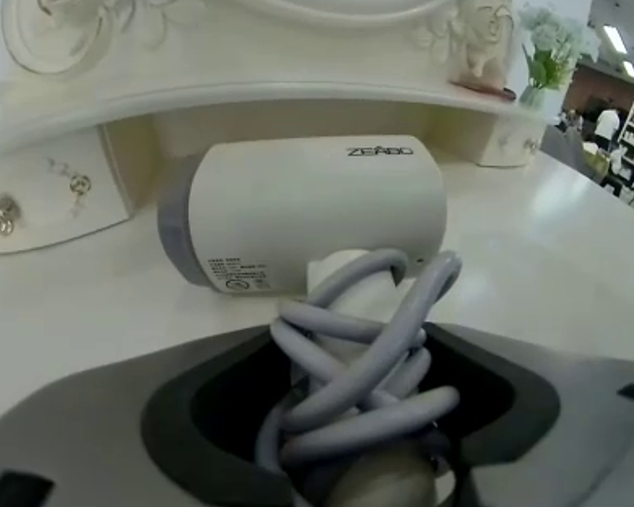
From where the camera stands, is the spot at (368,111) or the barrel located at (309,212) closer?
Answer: The barrel located at (309,212)
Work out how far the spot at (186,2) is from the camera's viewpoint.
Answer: 13.8 centimetres
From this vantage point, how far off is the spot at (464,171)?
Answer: 25.8 centimetres
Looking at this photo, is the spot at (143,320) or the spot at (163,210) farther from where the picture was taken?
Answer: The spot at (143,320)
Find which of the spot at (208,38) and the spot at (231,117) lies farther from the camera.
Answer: The spot at (231,117)
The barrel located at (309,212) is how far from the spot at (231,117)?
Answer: 20.4 centimetres
